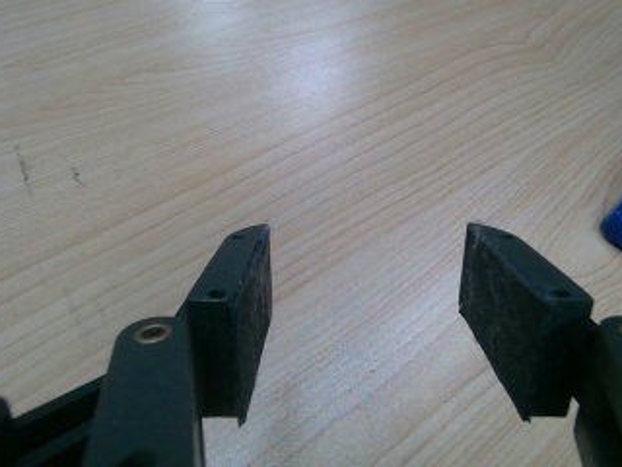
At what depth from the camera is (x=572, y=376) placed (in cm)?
7.1

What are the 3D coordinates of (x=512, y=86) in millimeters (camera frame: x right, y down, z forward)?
(122, -89, 250)

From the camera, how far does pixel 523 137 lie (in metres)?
0.223

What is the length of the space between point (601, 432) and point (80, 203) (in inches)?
8.06

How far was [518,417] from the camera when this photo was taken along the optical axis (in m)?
0.138

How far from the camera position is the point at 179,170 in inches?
8.19

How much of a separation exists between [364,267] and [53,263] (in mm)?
129

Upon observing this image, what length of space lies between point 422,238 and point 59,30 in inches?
11.09

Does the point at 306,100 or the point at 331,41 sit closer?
the point at 306,100

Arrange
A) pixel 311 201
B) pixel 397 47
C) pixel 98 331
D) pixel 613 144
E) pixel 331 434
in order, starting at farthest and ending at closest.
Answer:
pixel 397 47 > pixel 613 144 > pixel 311 201 > pixel 98 331 > pixel 331 434

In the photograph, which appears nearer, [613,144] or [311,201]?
[311,201]

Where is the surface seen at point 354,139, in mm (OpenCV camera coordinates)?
(23, -50, 222)

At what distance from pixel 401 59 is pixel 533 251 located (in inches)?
8.55

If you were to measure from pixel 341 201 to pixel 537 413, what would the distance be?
0.133m

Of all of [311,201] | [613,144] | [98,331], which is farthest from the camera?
[613,144]

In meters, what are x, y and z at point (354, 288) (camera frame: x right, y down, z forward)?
(0.018, 0.022, 0.168)

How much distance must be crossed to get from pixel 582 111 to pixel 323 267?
0.603 ft

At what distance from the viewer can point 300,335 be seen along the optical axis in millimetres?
156

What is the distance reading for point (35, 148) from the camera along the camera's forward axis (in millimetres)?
217

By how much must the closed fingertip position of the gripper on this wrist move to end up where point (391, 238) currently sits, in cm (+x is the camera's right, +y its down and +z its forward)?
(2.2, -0.4, 7.1)

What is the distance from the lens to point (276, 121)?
0.230m

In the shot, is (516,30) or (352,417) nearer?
(352,417)

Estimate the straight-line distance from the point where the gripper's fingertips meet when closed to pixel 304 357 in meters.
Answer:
0.057

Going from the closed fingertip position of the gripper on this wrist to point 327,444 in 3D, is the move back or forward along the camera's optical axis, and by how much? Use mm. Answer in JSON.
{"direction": "forward", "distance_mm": 22}

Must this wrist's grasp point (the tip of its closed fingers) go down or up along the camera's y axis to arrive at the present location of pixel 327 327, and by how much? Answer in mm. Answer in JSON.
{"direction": "down", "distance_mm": 29}

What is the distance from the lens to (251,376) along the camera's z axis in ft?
0.273

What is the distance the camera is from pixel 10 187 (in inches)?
7.90
